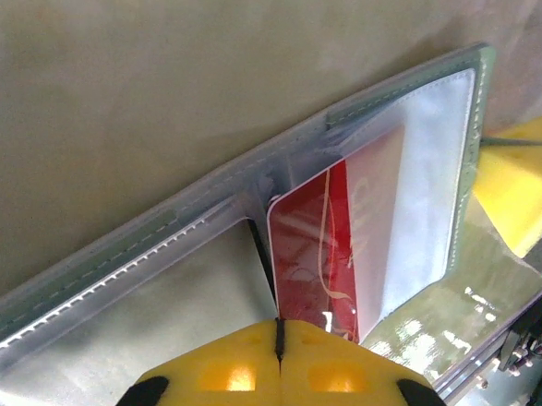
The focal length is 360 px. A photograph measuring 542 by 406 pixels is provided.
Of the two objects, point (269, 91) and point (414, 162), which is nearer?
point (269, 91)

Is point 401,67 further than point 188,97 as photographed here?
Yes

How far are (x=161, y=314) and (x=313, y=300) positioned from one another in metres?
0.04

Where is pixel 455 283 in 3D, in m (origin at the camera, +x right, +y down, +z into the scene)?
(0.104, 0.046, 0.202)

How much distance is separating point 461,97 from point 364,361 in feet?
0.27

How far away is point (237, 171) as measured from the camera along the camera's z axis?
3.20 inches

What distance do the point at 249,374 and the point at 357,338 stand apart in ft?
0.24

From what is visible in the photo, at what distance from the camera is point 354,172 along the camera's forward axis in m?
0.10

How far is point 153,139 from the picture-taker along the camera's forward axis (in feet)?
0.23

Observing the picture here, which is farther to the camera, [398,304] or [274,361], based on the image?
[398,304]

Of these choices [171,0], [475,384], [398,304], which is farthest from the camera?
[475,384]

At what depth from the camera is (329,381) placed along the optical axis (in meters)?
0.07

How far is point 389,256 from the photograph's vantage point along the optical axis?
0.408 ft

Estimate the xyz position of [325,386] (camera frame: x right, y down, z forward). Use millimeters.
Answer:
(11, 36, 70)

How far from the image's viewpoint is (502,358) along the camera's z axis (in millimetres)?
367

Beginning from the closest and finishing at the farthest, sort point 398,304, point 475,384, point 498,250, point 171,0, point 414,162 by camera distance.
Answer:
point 171,0, point 414,162, point 398,304, point 498,250, point 475,384

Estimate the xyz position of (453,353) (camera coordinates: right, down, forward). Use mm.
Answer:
(138, 114, 269)

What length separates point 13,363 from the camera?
7.1 cm

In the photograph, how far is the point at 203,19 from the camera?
6.5 centimetres

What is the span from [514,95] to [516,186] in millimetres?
48

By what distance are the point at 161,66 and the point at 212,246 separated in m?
0.04

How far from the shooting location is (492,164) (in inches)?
5.17

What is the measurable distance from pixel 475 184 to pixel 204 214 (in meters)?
0.11
